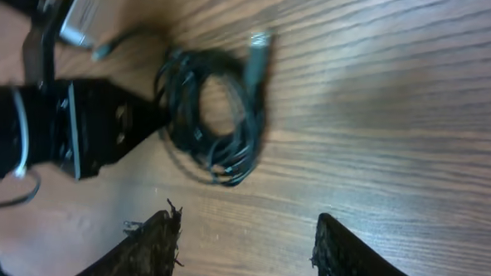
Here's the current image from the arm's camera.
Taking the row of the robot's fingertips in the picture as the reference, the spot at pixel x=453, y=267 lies below it.
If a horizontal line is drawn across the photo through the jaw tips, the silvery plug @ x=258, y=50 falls above it.
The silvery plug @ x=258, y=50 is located 16.6 cm from the end effector's fingertips.
